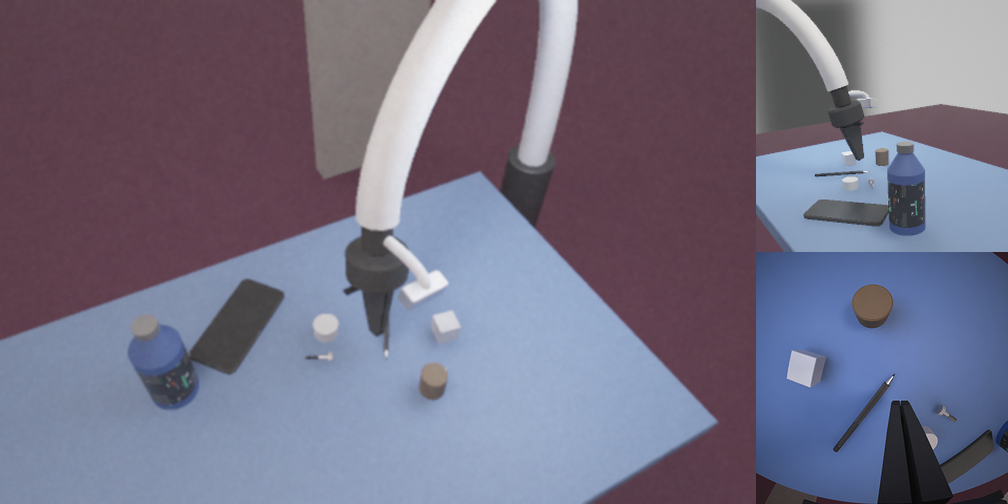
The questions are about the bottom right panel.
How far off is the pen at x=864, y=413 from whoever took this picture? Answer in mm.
163
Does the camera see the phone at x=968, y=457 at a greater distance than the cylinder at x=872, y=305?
yes
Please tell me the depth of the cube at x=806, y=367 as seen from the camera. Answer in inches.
4.9
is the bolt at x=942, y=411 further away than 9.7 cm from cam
yes
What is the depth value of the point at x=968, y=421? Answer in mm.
189
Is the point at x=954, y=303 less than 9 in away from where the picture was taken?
yes
